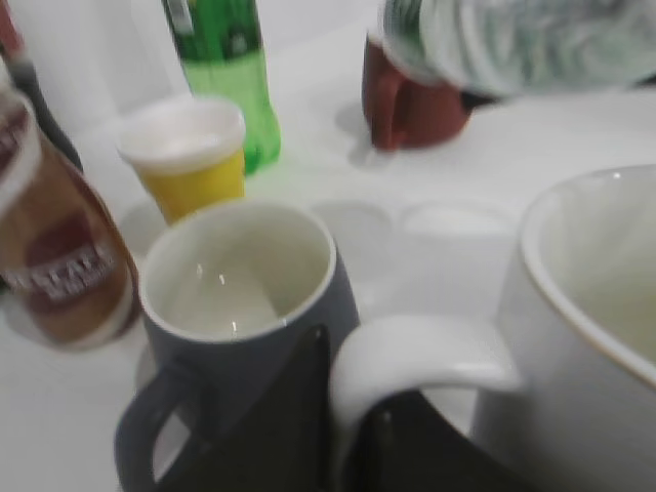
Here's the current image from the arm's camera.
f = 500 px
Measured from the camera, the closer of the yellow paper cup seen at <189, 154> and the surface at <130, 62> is the yellow paper cup seen at <189, 154>.
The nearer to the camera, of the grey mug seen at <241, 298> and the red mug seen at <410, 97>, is the grey mug.
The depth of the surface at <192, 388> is 6.9 inches.
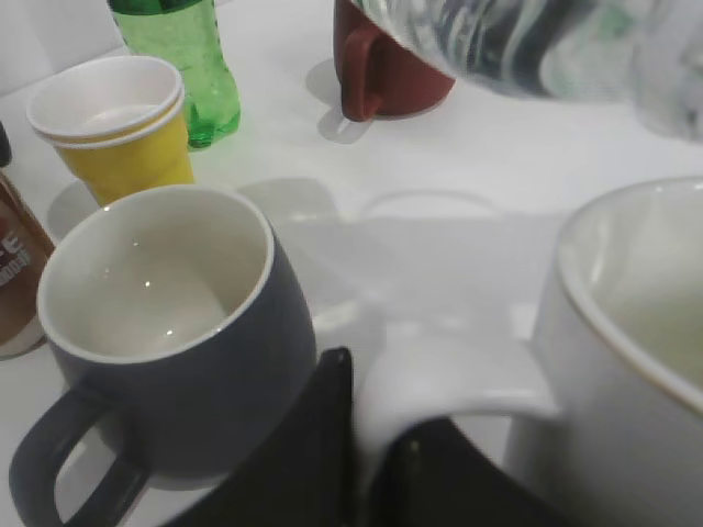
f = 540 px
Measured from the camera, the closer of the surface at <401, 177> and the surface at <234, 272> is the surface at <234, 272>.
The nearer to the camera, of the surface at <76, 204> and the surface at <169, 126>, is the surface at <169, 126>.
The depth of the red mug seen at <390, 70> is 13.8 inches.
